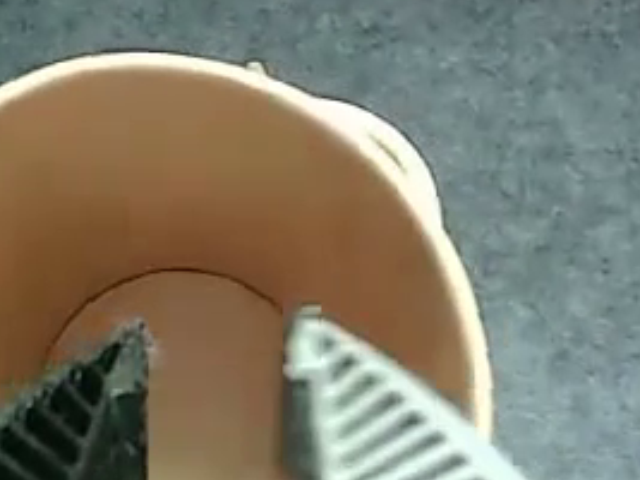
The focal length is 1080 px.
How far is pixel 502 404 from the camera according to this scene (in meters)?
0.298

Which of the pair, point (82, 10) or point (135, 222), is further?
point (82, 10)

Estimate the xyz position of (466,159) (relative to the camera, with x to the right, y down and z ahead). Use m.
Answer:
(0.041, -0.023, 0.314)

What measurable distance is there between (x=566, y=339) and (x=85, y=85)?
0.677ft

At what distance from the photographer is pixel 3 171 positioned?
5.18 inches

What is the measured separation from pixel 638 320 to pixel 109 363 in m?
0.213

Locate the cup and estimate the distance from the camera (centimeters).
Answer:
[161,164], 14.5 centimeters

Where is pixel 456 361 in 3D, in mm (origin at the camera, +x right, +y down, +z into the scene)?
(15, 14, 125)

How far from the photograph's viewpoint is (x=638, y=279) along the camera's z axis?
30.8 cm

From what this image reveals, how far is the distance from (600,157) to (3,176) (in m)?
0.219

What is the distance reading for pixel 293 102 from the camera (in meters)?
0.124

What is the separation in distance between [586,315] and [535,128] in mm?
55

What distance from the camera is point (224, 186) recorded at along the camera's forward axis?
149mm

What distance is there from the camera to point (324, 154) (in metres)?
0.129

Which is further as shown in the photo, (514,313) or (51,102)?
(514,313)

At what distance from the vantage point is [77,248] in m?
0.161

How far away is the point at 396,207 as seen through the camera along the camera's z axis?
126 mm

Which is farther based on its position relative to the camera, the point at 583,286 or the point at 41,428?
the point at 583,286
